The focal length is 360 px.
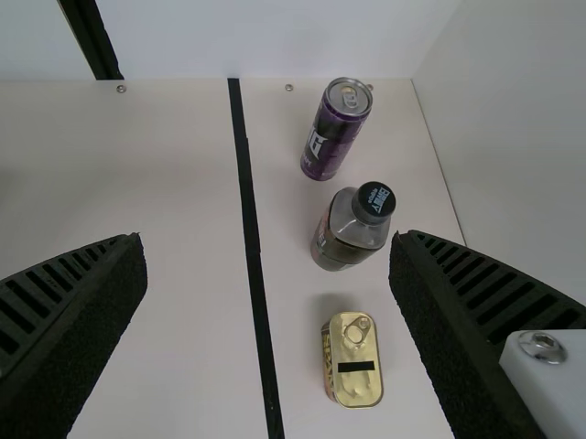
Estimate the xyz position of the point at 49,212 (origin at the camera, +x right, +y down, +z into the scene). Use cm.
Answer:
(-30.8, -0.8, 45.0)

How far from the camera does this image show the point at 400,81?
63.5cm

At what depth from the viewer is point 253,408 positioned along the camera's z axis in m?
0.405

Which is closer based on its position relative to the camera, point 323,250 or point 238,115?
point 323,250

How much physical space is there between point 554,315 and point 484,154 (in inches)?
18.54

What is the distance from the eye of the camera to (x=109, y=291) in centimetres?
9.1

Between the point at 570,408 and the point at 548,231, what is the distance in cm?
42.1

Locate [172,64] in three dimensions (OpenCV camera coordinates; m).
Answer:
(-0.181, -0.231, 0.534)

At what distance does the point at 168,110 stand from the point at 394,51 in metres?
0.367

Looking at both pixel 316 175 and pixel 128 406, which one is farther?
pixel 316 175

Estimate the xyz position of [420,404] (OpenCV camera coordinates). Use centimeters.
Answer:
(15.6, 22.8, 43.6)

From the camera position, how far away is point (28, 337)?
0.068 metres

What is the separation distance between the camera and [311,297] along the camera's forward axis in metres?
0.464

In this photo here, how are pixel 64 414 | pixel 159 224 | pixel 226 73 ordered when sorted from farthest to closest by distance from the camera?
pixel 226 73
pixel 159 224
pixel 64 414

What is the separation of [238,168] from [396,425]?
388mm

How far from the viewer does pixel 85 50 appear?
19.20 inches

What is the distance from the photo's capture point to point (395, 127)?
593mm

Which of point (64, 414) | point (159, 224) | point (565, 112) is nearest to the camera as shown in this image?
point (64, 414)

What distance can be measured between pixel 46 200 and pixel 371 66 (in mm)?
524

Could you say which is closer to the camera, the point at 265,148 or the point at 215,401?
the point at 215,401

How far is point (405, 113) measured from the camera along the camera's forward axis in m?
0.608

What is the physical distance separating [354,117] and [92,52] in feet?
1.240

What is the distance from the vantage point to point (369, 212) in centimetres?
33.6
